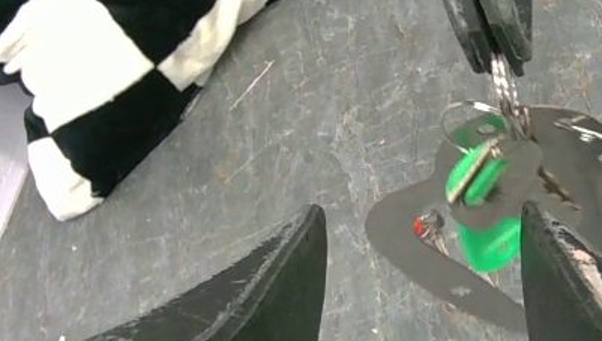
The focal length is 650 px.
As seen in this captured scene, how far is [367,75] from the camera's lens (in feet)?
2.069

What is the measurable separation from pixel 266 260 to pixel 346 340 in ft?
1.380

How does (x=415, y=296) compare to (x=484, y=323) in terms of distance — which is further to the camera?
(x=415, y=296)

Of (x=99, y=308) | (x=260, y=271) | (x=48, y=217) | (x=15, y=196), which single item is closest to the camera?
(x=260, y=271)

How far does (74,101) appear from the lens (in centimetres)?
67.8

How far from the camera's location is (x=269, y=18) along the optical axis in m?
0.747

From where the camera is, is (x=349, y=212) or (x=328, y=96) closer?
(x=349, y=212)

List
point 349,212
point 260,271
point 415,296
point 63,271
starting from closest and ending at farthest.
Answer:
point 260,271 → point 415,296 → point 349,212 → point 63,271

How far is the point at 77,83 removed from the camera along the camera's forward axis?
67.2 centimetres

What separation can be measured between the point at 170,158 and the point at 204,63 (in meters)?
0.106

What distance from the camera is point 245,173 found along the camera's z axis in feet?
2.155

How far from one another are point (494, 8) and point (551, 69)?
440mm

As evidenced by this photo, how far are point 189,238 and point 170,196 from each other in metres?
0.063

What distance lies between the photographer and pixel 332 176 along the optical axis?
0.598 m

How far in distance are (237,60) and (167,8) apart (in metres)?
0.105

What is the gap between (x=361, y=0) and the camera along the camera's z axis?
26.93 inches

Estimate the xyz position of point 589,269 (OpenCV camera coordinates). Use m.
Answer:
(0.046, 0.016, 0.098)

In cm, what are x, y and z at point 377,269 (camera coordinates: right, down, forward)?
(6.4, 8.0, 53.1)

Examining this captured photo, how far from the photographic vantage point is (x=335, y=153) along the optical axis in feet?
1.992

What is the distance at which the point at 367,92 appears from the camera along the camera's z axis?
2.037 ft

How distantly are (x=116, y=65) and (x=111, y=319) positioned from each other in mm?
241

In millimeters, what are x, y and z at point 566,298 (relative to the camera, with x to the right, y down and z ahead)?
(40, 19, 93)

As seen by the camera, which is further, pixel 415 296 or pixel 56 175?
pixel 56 175
